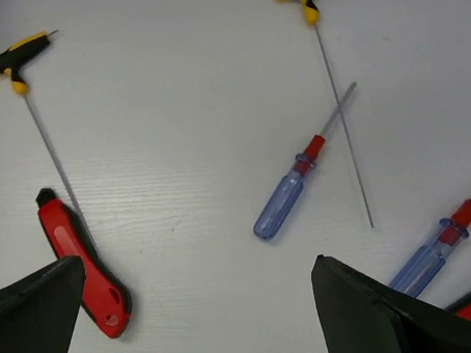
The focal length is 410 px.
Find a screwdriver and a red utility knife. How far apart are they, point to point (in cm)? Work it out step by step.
Screwdriver: pixel (287, 191), depth: about 35.1 cm
Red utility knife: pixel (106, 297), depth: about 34.9 cm
Gap in the image plane: about 18.0 cm
Depth gap = 35.1 - 34.9 = 0.2 cm
Straight-line distance = sqrt(gap in the image plane^2 + depth gap^2) = sqrt(18.0^2 + 0.2^2) = 18.0 cm
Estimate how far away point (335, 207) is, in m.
0.355
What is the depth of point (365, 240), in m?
0.345
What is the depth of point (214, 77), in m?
0.399
